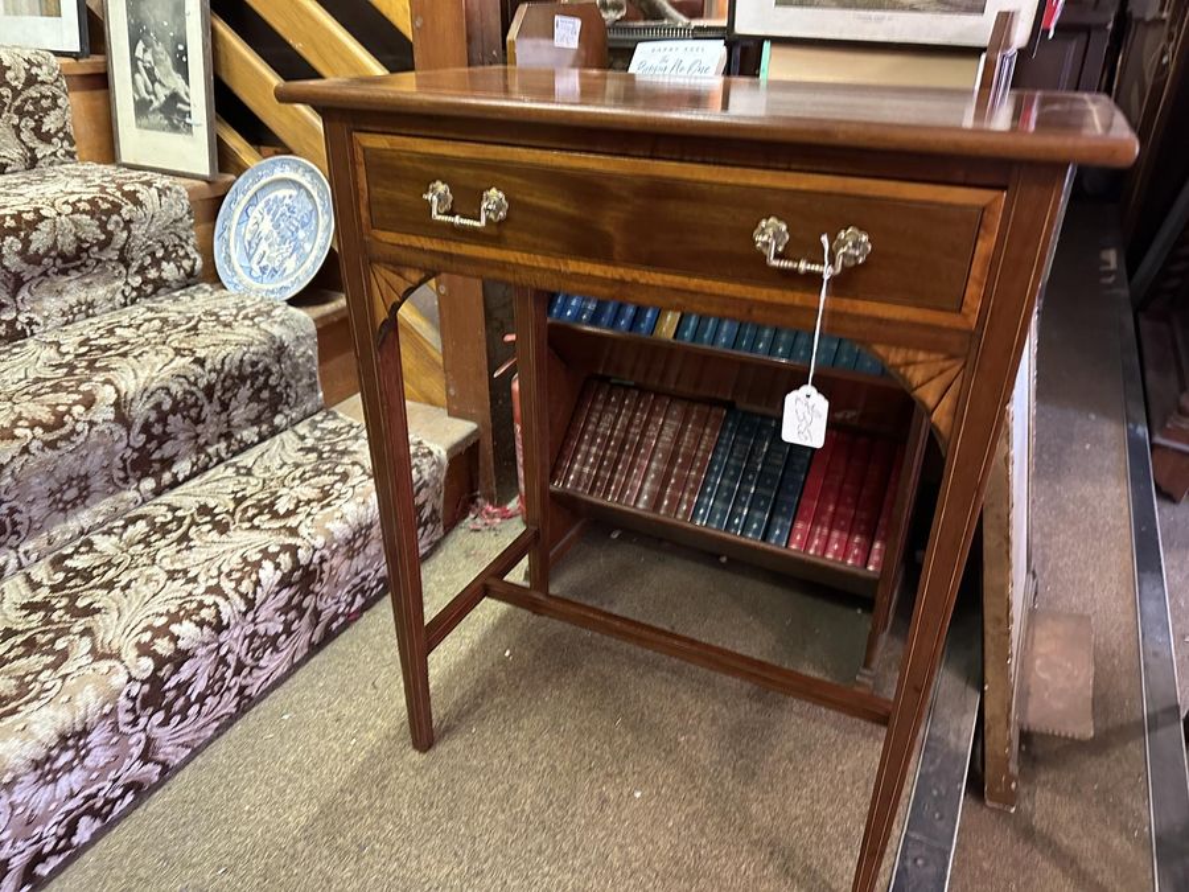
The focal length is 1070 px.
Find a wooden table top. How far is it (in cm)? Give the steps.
Location: (752, 112)
Opposite edges: (283, 86), (1135, 139)
Size in pixels = sqrt((1135 - 283)^2 + (139 - 86)^2) = 854 px
Real size: about 68.6 cm
Distance from the camera = focal length * real size / size in pixels = 1070 * 68.6 / 854 = 86.0 cm
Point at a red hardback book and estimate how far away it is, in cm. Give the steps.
Location: (848, 500)
Opposite edges: (832, 559), (865, 436)
Size in pixels = sqrt((865 - 832)^2 + (559 - 436)^2) = 127 px
Real size: about 15.9 cm
Distance from the camera = focal length * real size / size in pixels = 1070 * 15.9 / 127 = 134.0 cm
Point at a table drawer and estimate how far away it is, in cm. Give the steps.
Location: (679, 218)
Opposite edges: (367, 186), (986, 250)
Size in pixels = sqrt((986 - 367)^2 + (250 - 186)^2) = 622 px
Real size: about 50.7 cm
Distance from the camera = focal length * real size / size in pixels = 1070 * 50.7 / 622 = 87.2 cm
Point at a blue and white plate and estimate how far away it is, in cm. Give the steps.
Location: (274, 229)
Opposite edges: (249, 294), (301, 159)
Size in pixels = sqrt((301 - 249)^2 + (294 - 159)^2) = 145 px
Real size: about 21.2 cm
Distance from the camera = focal length * real size / size in pixels = 1070 * 21.2 / 145 = 156.4 cm
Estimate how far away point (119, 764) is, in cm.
115.4
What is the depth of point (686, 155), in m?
0.85
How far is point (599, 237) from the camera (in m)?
0.90
